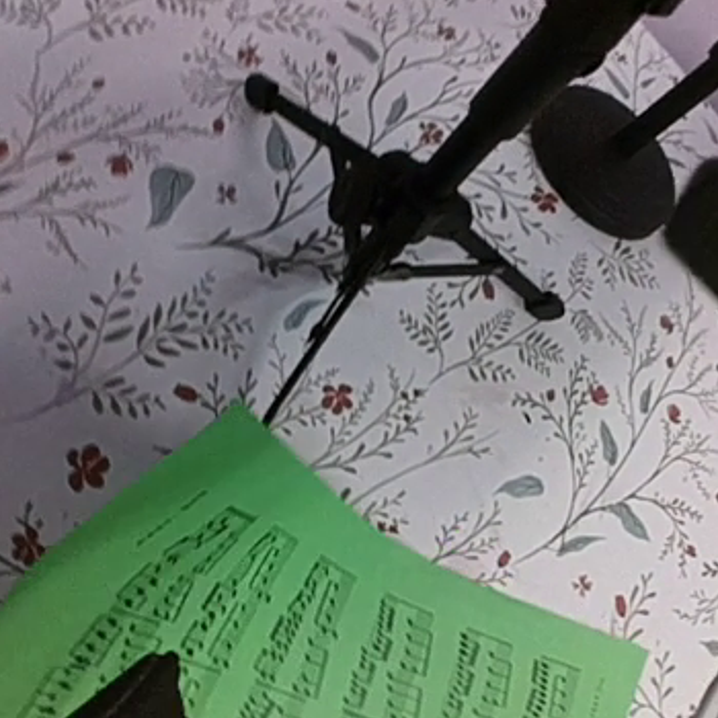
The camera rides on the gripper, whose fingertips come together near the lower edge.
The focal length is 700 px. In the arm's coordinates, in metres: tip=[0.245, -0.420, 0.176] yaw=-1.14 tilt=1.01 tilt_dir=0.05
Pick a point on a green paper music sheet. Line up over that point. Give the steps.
Green paper music sheet: pixel (378, 704)
Going straight down, the gripper lands at: (231, 673)
Error right in the image: about 0.061 m
Error up in the image: about -0.008 m
Image right, in the arm's axes = (cos(yaw), sin(yaw)) = (cos(-1.14), sin(-1.14)) = (0.418, -0.909)
Image up, in the arm's axes = (-sin(yaw), cos(yaw)) = (0.909, 0.418)
Move = error right * image right + error up * image up = 0.061 * (0.418, -0.909) + (-0.008) * (0.909, 0.418) = (0.018, -0.059) m
New position = tip + move = (0.245, -0.420) + (0.018, -0.059) = (0.263, -0.479) m
Length of the move = sqrt(0.018^2 + (-0.059)^2) = 0.062 m
Lined up to begin with (within 0.02 m)? 0.062 >= 0.02, so no
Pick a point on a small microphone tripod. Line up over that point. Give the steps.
Small microphone tripod: pixel (396, 202)
Going straight down, the gripper lands at: (231, 673)
Error right in the image: about 0.023 m
Error up in the image: about 0.159 m
Image right, in the arm's axes = (cos(yaw), sin(yaw)) = (cos(-1.14), sin(-1.14)) = (0.418, -0.909)
Image up, in the arm's axes = (-sin(yaw), cos(yaw)) = (0.909, 0.418)
Move = error right * image right + error up * image up = 0.023 * (0.418, -0.909) + 0.159 * (0.909, 0.418) = (0.154, 0.046) m
New position = tip + move = (0.245, -0.420) + (0.154, 0.046) = (0.399, -0.374) m
Length of the move = sqrt(0.154^2 + 0.046^2) = 0.161 m
Lined up to begin with (within 0.02 m)? 0.161 >= 0.02, so no
